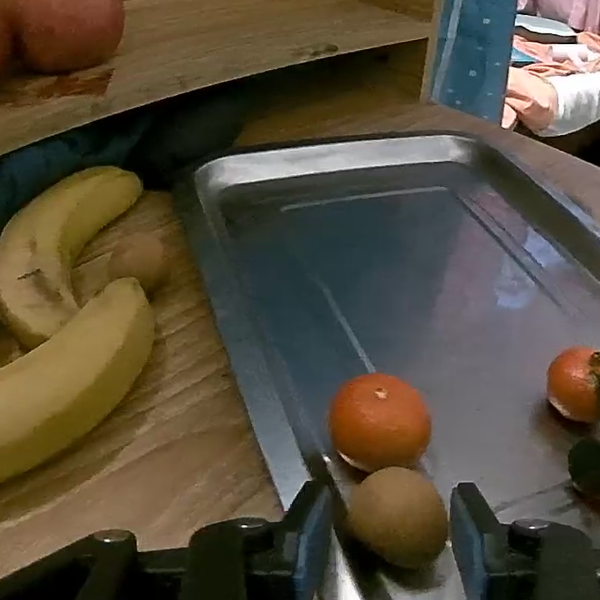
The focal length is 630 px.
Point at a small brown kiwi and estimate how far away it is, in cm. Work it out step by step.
Location: (396, 509)
Endpoints: (360, 482), (443, 549)
Apparent size = √((443 - 360)² + (549 - 482)²) = 107 px
Real size ≈ 3.0 cm
Distance = focal length · real size / apparent size = 630 · 3.0 / 107 = 17.7 cm
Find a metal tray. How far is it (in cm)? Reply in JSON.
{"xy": [415, 257], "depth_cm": 30.2}
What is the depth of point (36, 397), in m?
0.172
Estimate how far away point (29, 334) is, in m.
0.208
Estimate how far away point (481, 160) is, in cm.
38.2
